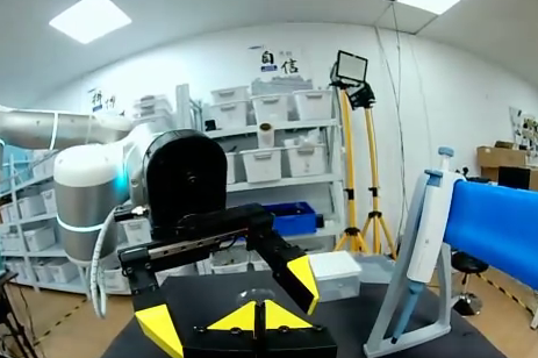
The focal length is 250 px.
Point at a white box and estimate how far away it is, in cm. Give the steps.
Location: (263, 166)
Edges: (245, 166), (280, 164)
Size in the image = √((280 − 245)² + (166 − 164)²) = 35 px
Actual size ≈ 24.5 cm
Depth = focal length × actual size ÷ size in the image = 250 × 24.5 ÷ 35 = 175.0 cm
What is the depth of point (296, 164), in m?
1.752
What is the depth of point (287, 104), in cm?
170.7
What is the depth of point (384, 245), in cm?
234.0
